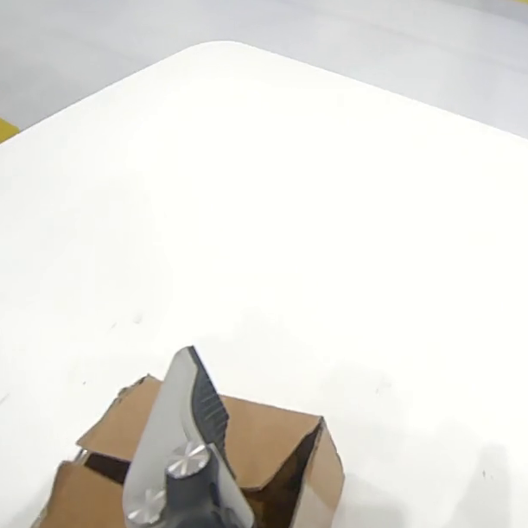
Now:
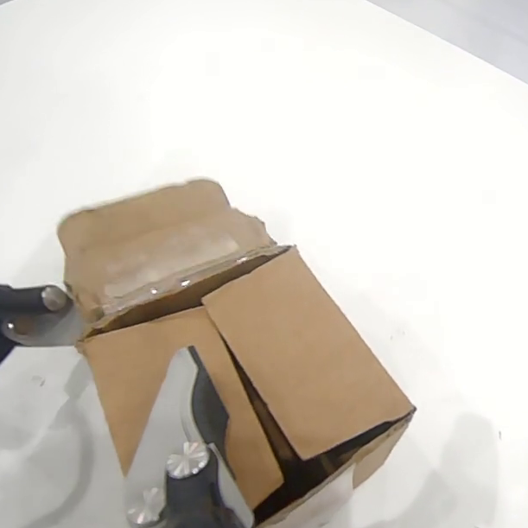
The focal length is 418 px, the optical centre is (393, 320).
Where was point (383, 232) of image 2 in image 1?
[375, 284]
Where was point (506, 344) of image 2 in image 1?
[497, 375]
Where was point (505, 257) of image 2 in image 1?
[491, 293]
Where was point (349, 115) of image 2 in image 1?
[339, 182]
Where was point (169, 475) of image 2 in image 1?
on the gripper
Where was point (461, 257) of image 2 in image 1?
[450, 298]
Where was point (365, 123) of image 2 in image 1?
[354, 186]
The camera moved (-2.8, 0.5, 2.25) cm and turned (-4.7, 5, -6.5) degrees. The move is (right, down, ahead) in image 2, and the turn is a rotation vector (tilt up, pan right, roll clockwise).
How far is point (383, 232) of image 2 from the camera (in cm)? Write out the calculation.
In image 1: (375, 284)
Lens distortion: small
Without the rotation = (375, 284) rotated by (4.7, -5, 6.5) degrees = (344, 245)
Shift in x = 344 − 383 = -39 px
Pixels from centre = 344 − 393 = -49 px
Depth = (focal length × move right − pixels from centre × move ahead) / shift = (418 × (-2.8) − (-49) × 2.25) / (-39) = (-1170.4 − (-110.25)) / (-39) = -1060.15 / (-39) = 27.2 cm
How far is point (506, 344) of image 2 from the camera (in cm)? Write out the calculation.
In image 1: (497, 375)
Lens distortion: small
Without the rotation = (497, 375) rotated by (4.7, -5, 6.5) degrees = (454, 349)
Shift in x = 454 − 506 = -52 px
Pixels from centre = 454 − 393 = 61 px
Depth = (focal length × move right − pixels from centre × move ahead) / shift = (418 × (-2.8) − 61 × 2.25) / (-52) = (-1170.4 − 137.25) / (-52) = -1307.65 / (-52) = 25.1 cm
